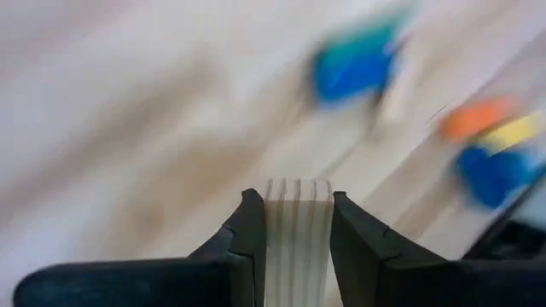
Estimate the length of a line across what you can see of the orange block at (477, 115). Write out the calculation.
Real size ≈ 2.8 cm
Opposite edges: (472, 103), (484, 129)
Apparent size = √((484 − 472)² + (129 − 103)²) = 29 px
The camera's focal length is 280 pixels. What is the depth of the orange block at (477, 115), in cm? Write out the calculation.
Distance from the camera = focal length × real size / apparent size = 280 × 2.8 / 29 = 27.0 cm
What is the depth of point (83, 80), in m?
0.17
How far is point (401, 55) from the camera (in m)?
0.24
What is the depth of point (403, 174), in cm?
25.7
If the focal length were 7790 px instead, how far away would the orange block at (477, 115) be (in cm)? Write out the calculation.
Distance from the camera = focal length × real size / apparent size = 7790 × 2.8 / 29 = 752.1 cm
